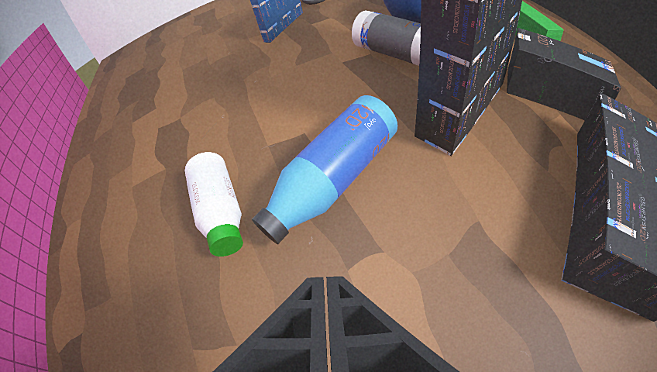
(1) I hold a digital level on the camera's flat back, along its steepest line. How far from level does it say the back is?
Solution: roughly 35 deg
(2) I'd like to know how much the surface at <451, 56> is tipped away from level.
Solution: roughly 90 deg
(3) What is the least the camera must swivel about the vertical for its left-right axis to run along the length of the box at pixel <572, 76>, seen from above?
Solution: roughly 27 deg
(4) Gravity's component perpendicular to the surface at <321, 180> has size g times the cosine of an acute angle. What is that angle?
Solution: roughly 41 deg
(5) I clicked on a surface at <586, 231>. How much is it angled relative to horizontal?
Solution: roughly 90 deg
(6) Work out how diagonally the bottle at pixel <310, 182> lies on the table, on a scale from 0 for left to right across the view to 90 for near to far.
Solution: roughly 50 deg
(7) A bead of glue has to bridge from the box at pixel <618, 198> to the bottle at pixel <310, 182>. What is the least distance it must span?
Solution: roughly 197 millimeters
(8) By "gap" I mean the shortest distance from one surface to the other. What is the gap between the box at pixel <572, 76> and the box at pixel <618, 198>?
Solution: roughly 33 millimeters
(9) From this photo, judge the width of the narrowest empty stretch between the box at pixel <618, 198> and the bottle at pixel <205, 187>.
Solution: roughly 278 millimeters
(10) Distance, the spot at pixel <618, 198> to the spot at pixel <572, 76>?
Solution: roughly 178 millimeters
